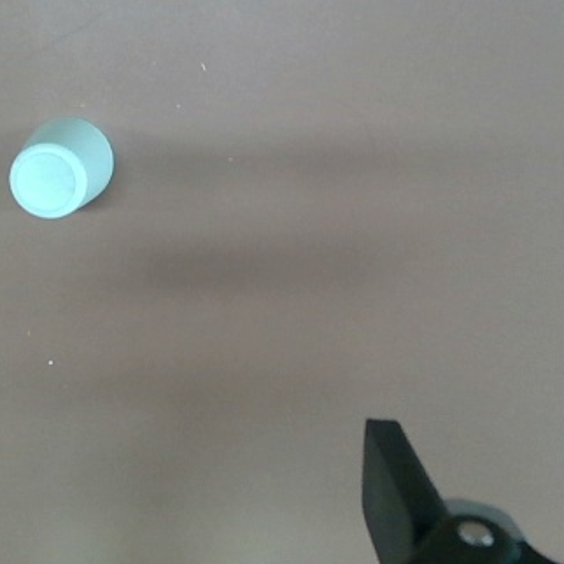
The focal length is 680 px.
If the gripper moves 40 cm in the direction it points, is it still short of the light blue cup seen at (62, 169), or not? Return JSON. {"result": false}
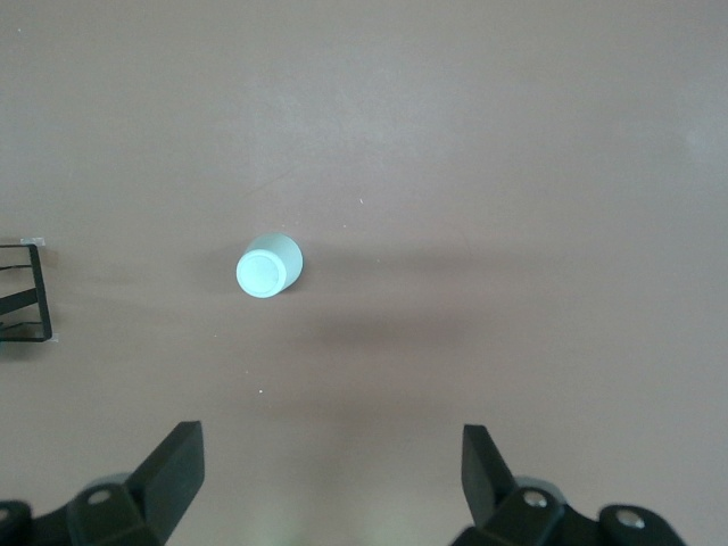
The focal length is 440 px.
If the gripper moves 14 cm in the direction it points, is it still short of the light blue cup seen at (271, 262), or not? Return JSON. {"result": true}
